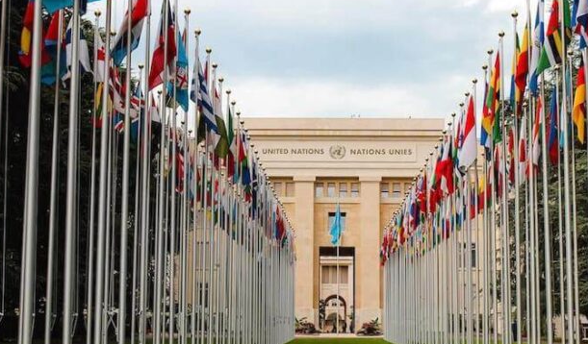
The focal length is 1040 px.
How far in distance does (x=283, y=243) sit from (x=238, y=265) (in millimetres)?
20832

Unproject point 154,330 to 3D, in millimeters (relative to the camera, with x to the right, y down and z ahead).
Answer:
(-2752, 3122, 20519)

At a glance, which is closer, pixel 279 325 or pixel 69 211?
pixel 69 211

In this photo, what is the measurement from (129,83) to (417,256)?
3166 centimetres

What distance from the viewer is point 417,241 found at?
4729 cm

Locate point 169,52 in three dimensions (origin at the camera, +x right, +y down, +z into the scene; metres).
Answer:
(-2.41, -2.33, 20.12)

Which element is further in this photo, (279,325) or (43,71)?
(279,325)

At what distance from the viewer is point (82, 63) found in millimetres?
19781

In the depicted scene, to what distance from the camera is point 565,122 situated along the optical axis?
61.5ft

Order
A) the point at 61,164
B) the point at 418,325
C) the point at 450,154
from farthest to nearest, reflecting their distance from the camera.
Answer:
the point at 418,325 > the point at 61,164 > the point at 450,154

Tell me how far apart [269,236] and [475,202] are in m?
18.8

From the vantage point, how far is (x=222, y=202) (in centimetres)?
3587

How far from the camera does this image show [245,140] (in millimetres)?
33232

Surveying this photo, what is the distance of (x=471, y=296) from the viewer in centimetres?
3214

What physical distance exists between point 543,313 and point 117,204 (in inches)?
777

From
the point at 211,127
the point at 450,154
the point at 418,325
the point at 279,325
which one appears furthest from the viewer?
the point at 279,325

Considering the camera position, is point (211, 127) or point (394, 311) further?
point (394, 311)

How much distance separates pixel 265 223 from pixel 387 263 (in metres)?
27.9

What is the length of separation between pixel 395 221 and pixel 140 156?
39104 mm

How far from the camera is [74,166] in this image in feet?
47.2

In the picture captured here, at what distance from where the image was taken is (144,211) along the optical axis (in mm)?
19473

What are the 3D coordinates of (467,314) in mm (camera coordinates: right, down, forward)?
(5167, 4262, 30897)

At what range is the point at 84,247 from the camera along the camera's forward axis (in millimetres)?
42287
